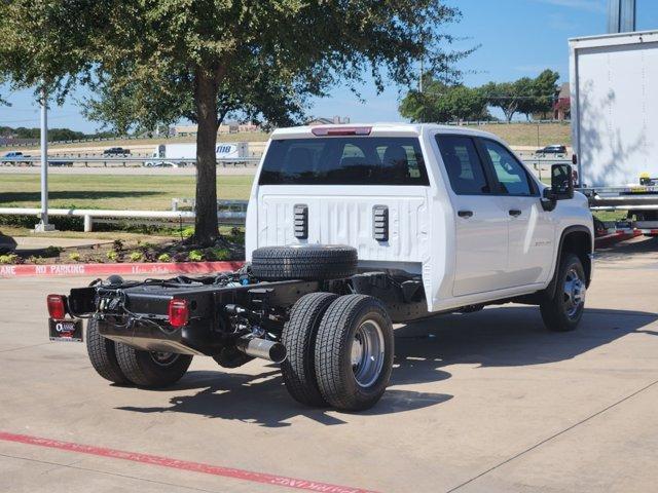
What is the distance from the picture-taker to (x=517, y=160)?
32.8 ft

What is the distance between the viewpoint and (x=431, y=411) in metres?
7.49

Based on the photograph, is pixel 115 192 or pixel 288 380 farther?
pixel 115 192

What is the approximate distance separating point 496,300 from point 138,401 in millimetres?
3603

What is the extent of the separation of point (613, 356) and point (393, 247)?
2.35 meters

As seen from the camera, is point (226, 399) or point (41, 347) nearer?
point (226, 399)

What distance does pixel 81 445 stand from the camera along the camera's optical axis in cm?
670

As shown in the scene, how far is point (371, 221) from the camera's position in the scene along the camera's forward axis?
8.90 metres

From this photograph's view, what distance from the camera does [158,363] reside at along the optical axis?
8.27 metres

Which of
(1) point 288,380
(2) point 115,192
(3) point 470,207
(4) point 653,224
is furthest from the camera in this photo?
(2) point 115,192

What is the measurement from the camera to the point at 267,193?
30.9 ft

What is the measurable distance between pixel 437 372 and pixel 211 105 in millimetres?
10720

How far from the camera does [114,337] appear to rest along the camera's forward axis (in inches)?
291

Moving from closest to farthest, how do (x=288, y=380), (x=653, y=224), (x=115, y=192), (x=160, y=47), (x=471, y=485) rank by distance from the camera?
(x=471, y=485), (x=288, y=380), (x=160, y=47), (x=653, y=224), (x=115, y=192)

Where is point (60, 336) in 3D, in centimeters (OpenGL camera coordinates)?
(-195, -65, -755)

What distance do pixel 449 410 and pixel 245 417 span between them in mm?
1472

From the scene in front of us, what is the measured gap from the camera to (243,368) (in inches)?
364

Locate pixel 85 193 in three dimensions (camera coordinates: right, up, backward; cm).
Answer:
(-1021, 222, -4378)

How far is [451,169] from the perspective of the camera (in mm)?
8984

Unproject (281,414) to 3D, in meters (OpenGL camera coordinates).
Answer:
(-0.34, -1.21, -7.48)

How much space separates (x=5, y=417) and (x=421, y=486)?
328 cm

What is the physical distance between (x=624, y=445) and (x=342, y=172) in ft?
11.9

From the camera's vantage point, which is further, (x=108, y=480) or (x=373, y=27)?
(x=373, y=27)
